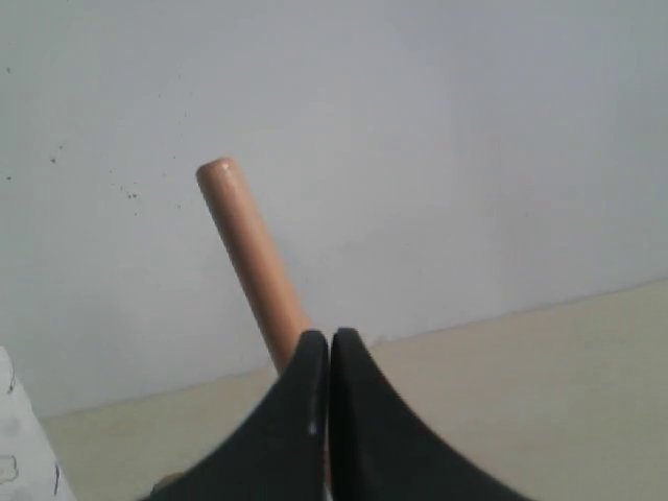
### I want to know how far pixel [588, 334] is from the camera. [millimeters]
Pixel [588, 334] sits about 569 mm away.

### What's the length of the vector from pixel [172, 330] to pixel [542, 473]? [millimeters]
My estimate is 586 mm.

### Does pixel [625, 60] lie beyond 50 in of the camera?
No.

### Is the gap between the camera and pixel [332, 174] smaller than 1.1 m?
Yes.

